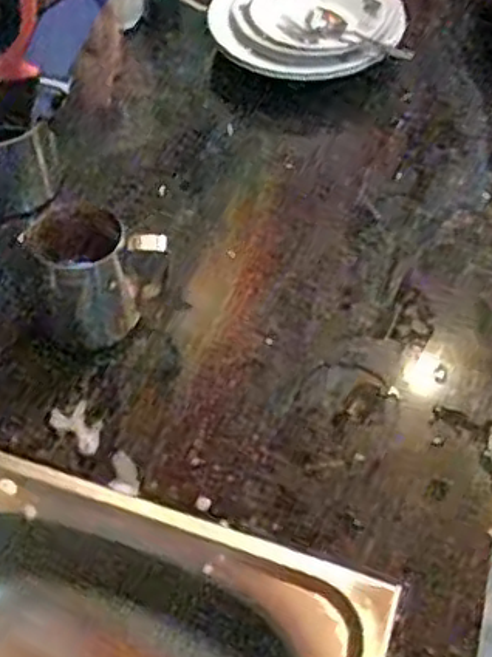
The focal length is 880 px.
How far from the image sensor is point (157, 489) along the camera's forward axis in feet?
2.302

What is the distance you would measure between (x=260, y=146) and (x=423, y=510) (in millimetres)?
486

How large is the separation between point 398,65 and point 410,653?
59.9 centimetres

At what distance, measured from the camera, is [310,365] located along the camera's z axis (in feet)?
2.532

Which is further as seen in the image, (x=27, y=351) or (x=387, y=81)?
(x=387, y=81)

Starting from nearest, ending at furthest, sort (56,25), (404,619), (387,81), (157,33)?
1. (404,619)
2. (56,25)
3. (387,81)
4. (157,33)

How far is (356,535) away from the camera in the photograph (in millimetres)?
686

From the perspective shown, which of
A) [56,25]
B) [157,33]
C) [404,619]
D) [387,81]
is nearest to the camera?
[404,619]

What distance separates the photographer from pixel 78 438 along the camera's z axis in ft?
2.394

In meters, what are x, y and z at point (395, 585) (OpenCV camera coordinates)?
(0.105, 0.181, 0.660)

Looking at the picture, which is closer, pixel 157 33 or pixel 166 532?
pixel 166 532

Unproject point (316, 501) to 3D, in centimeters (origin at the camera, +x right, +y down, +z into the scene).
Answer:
(5.3, 13.3, 70.8)

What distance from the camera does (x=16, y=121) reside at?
794mm

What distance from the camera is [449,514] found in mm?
700

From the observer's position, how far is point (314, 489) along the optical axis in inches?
28.13

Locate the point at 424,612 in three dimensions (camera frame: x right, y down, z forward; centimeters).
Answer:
(12.3, 19.7, 65.2)

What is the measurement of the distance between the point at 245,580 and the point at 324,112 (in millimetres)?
552

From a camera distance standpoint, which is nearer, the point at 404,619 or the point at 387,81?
the point at 404,619

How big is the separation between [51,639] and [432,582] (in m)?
0.316

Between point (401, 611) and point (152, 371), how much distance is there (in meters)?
0.279

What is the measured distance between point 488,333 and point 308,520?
0.237m

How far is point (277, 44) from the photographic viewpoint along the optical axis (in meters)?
0.981

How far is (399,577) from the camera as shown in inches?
26.16
